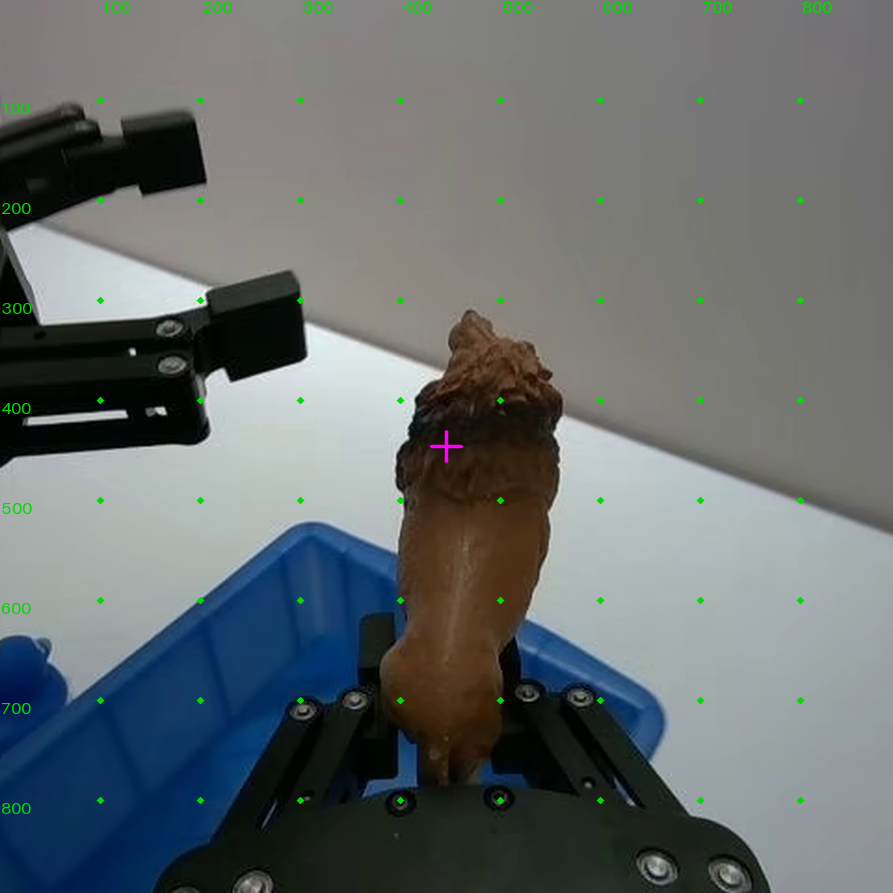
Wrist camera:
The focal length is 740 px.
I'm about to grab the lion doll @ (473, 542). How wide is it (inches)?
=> 1.2 in.
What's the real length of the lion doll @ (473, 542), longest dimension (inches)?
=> 3.6 in.
